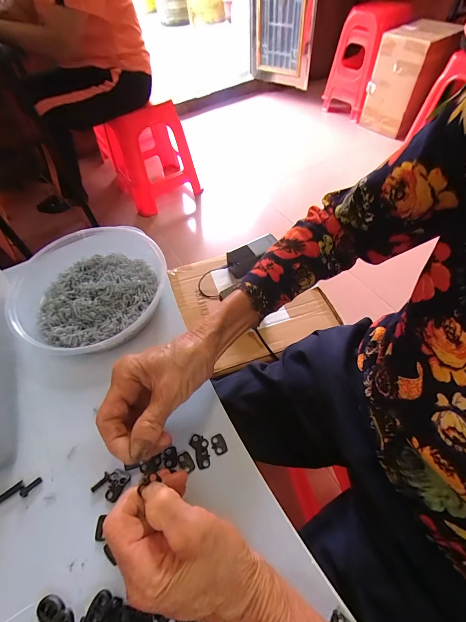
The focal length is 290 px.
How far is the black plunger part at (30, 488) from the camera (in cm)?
27.4
